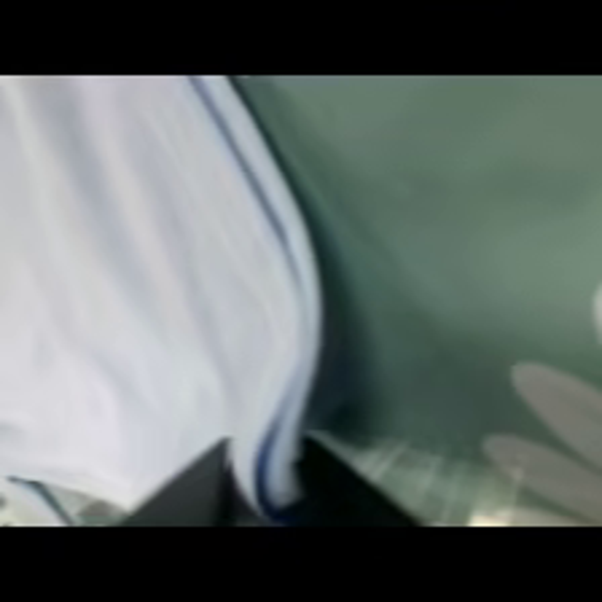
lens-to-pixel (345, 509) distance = 139 millimeters
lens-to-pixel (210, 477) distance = 158 millimeters
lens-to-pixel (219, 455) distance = 175 millimeters
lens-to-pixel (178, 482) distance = 155 millimeters
